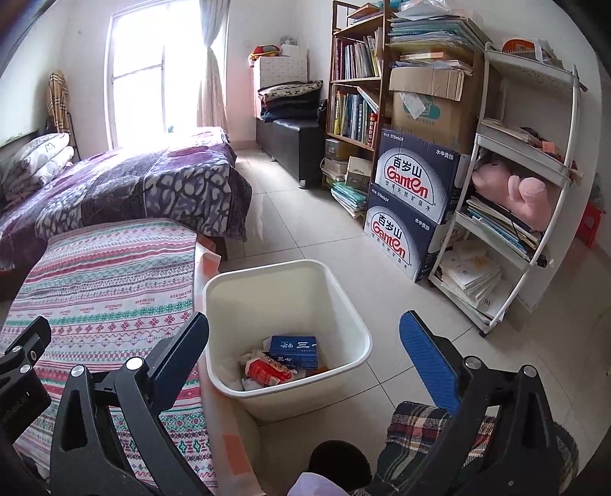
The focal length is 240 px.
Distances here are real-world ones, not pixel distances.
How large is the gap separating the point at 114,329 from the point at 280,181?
141.3 centimetres

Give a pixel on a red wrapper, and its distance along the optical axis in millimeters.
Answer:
(265, 373), 418 millimeters

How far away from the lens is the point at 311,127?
3.931 feet

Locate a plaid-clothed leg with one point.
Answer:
(427, 438)

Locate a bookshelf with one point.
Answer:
[354, 99]

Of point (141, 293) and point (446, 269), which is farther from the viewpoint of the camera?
point (446, 269)

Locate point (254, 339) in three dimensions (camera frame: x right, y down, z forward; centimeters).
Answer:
(-11.7, 20.4, 50.0)

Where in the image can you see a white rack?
(527,190)

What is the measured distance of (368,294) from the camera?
73.6 centimetres

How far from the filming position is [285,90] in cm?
159.7

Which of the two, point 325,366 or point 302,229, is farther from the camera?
point 302,229

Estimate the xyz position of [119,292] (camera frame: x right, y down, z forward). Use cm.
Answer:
(-34.5, 7.9, 33.1)

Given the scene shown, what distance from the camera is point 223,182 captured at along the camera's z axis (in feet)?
2.160

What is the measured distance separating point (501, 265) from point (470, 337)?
0.293 meters

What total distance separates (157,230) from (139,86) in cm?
256.1

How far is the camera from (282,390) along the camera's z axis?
0.237 m

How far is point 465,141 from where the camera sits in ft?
1.693

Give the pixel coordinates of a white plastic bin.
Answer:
[354, 328]

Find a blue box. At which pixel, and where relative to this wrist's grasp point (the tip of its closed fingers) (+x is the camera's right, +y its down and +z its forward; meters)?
[294,349], offset (-0.024, 0.181, 0.350)

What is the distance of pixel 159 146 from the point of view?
1.014 m

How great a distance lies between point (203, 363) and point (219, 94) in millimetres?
2595

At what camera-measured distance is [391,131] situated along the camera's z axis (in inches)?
28.99
